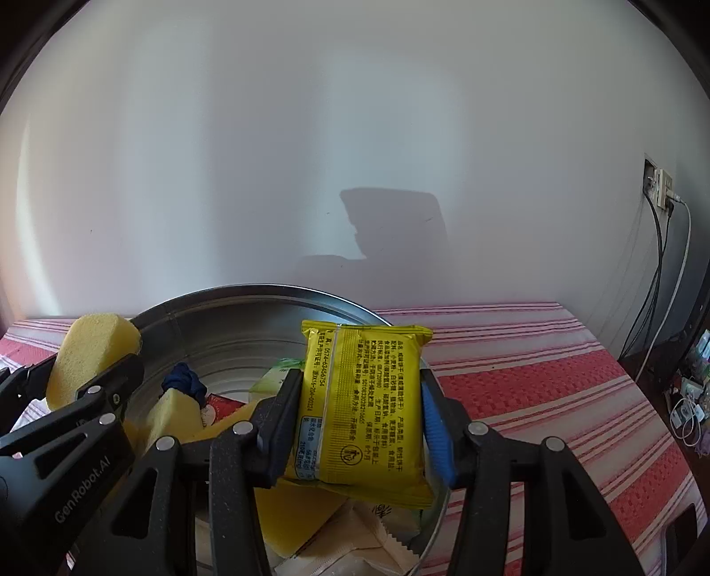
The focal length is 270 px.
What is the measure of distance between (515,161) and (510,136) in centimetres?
3.7

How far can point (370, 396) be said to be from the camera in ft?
0.335

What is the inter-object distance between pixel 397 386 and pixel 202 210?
12.17 inches

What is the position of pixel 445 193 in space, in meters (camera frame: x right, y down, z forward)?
(0.111, -0.142, 0.312)

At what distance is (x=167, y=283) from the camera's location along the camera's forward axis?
0.321 meters

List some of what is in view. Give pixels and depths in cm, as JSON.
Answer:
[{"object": "yellow snack packet", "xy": [360, 403], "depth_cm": 10.0}]

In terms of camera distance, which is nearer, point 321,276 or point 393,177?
point 393,177

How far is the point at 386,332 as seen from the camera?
0.120 metres

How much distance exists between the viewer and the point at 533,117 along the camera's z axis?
25.5 centimetres

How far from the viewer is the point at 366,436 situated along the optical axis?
0.304 feet

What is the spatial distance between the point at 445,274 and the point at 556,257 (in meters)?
0.230

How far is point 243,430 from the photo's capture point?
0.243 feet

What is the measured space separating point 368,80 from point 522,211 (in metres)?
0.277

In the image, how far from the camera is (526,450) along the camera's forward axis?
0.067 metres

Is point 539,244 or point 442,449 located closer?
point 442,449

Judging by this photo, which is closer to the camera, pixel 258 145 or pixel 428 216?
pixel 258 145

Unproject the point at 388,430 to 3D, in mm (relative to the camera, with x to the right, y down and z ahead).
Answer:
(12, 46, 94)

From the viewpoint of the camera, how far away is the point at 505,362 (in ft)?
0.874
